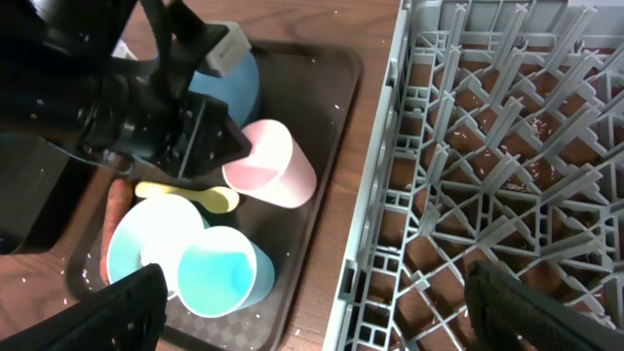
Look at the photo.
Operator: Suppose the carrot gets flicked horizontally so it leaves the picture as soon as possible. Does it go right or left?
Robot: Left.
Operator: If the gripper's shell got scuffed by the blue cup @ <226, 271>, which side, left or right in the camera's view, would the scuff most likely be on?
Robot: Left.
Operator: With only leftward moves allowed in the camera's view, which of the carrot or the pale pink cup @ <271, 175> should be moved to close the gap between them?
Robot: The pale pink cup.
